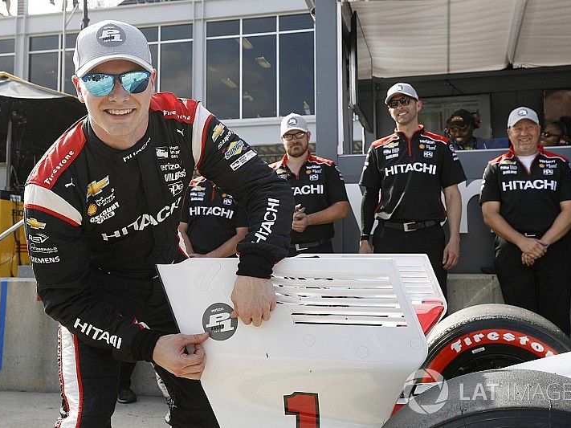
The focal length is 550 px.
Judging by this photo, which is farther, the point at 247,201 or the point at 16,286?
the point at 16,286

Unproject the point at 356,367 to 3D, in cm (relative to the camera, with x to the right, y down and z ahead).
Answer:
(19, 41, 146)

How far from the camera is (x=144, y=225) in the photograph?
2140 millimetres

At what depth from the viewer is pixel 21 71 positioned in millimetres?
19017

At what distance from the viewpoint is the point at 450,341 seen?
2164 millimetres

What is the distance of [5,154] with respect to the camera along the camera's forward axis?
26.8ft

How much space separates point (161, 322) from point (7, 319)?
316cm

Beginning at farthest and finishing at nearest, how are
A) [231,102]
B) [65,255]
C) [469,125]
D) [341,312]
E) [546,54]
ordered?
1. [231,102]
2. [546,54]
3. [469,125]
4. [65,255]
5. [341,312]

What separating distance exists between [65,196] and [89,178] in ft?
0.42

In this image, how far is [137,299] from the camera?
2237mm

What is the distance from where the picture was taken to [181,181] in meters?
2.20

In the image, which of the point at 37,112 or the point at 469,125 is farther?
the point at 37,112

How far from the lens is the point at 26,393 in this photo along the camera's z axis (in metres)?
4.68

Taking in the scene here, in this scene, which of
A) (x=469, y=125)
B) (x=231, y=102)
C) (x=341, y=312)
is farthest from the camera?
(x=231, y=102)

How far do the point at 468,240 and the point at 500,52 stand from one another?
4577 millimetres

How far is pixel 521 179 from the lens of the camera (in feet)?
13.4

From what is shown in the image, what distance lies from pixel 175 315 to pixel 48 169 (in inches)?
29.0

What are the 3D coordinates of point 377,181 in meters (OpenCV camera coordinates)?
(0.74, -0.27, 4.45)

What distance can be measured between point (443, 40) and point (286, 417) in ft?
24.3

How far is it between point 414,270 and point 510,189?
94.4 inches

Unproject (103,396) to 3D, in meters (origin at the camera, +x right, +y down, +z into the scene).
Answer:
(-0.62, 0.62, 1.87)

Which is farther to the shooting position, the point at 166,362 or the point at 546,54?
the point at 546,54

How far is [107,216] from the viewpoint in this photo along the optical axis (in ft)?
6.68
